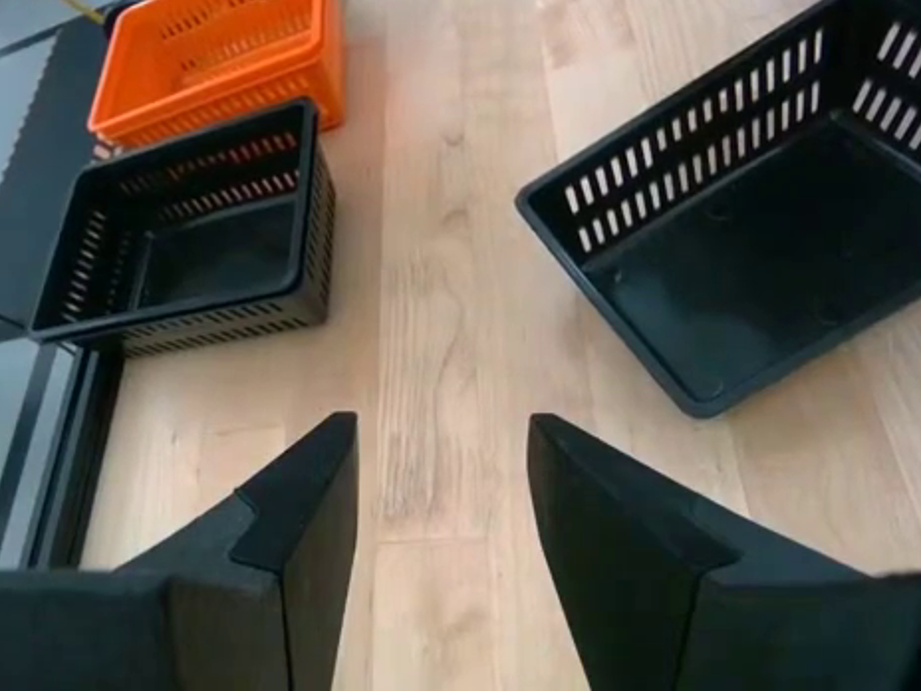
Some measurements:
Relative to the jaws and in their own frame, the black basket at [794, 197] is 6.4 in right, 0.8 in up and 6.9 in forward.
Aligning the TCP with the orange basket at [225, 48] requires a shift to the left.
Projected onto the approach axis, the distance from the fingertips to the orange basket at [225, 48] comes to 15.9 in.
